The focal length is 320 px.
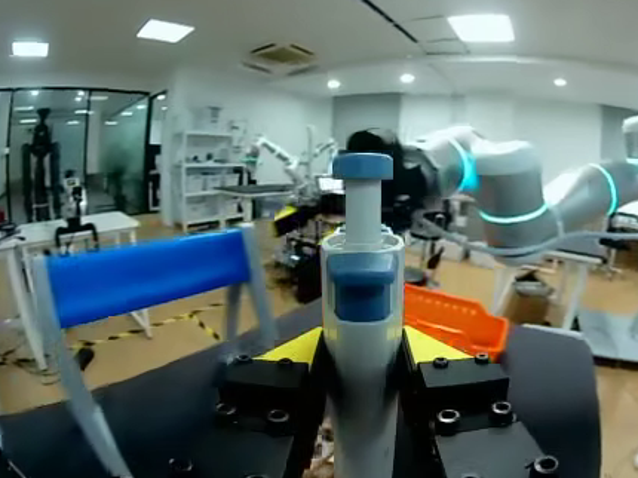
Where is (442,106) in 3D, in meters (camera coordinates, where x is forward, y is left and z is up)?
(4.899, -2.157, 2.346)

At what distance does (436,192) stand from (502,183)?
9.0 centimetres

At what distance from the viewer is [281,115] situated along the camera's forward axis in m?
5.559

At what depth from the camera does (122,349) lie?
1.600 meters

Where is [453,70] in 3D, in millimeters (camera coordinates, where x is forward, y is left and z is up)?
(3549, -1781, 2289)

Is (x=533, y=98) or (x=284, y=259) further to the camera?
(x=533, y=98)

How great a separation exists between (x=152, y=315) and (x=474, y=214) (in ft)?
11.660

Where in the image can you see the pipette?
(362, 348)

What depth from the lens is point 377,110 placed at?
5.667m

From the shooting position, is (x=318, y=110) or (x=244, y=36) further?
(x=318, y=110)

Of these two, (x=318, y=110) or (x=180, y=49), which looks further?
(x=318, y=110)

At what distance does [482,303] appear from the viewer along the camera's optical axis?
245.6 cm

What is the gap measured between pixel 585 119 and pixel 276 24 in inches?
185.97

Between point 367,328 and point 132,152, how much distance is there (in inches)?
243.48

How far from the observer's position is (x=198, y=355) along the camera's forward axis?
0.544 metres

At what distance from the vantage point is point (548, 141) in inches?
149.98

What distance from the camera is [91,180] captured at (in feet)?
14.526

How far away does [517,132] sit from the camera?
4.098 m
